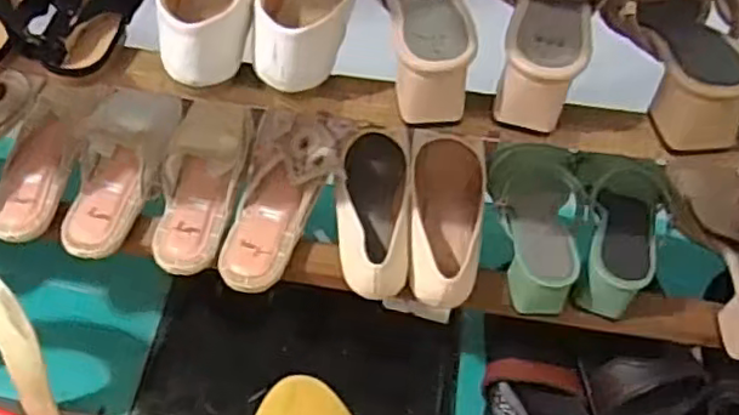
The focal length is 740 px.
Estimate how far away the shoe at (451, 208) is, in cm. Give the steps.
Edges: (449, 134), (444, 309)
Real span across the line of sight ≈ 17.4 cm
Span in the image = √((449 - 444)² + (309 - 134)²) = 175 px
Distance from the camera = focal length × real span / span in the image = 740 × 17.4 / 175 = 73.6 cm
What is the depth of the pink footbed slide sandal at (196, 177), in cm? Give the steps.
Edges: (221, 103), (175, 274)
Real span across the line of sight ≈ 18.3 cm
Span in the image = √((221 - 175)² + (274 - 103)²) = 177 px
Distance from the camera = focal length × real span / span in the image = 740 × 18.3 / 177 = 76.5 cm
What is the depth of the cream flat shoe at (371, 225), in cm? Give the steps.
Edges: (372, 128), (371, 300)
Real span across the line of sight ≈ 17.2 cm
Span in the image = √((372 - 371)² + (300 - 128)²) = 172 px
Distance from the camera = focal length × real span / span in the image = 740 × 17.2 / 172 = 74.0 cm
